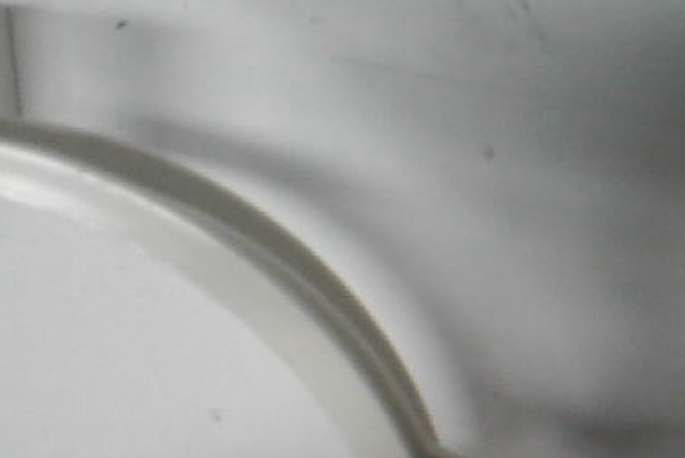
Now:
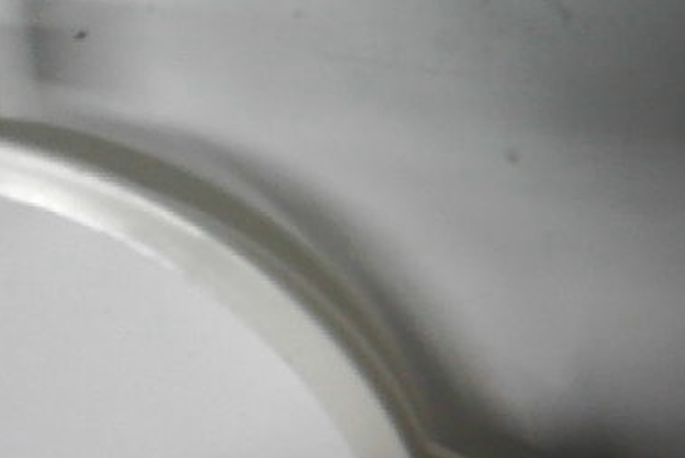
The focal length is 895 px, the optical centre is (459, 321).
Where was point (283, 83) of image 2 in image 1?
[295, 78]
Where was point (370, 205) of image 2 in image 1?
[364, 189]
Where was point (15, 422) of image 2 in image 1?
[25, 366]
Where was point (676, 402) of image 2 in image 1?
[617, 374]
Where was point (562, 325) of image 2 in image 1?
[524, 303]
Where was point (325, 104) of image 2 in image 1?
[331, 99]
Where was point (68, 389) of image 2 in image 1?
[78, 338]
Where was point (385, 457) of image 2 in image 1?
moved
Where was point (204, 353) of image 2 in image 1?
[206, 311]
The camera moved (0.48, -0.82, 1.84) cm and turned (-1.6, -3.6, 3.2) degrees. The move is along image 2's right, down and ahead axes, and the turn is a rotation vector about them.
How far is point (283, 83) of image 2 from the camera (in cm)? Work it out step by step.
In image 1: (295, 78)
Lens distortion: small
Corrected for the turn = (295, 78) rotated by (1.6, 3.6, -3.2) degrees = (338, 62)
Shift in x = 338 - 283 = 55 px
Pixels from centre = 338 - 459 = -121 px
Depth = (focal length · move right - pixels from centre · move ahead) / shift = (895 · 0.48 - (-121) · 1.84) / 55 = (429.6 - (-222.64)) / 55 = 652.24 / 55 = 11.9 cm
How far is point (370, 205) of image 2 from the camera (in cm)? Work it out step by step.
In image 1: (364, 189)
Lens distortion: small
Corrected for the turn = (364, 189) rotated by (1.6, 3.6, -3.2) degrees = (412, 168)
Shift in x = 412 - 370 = 42 px
Pixels from centre = 412 - 459 = -47 px
Depth = (focal length · move right - pixels from centre · move ahead) / shift = (895 · 0.48 - (-47) · 1.84) / 42 = (429.6 - (-86.48)) / 42 = 516.08 / 42 = 12.3 cm
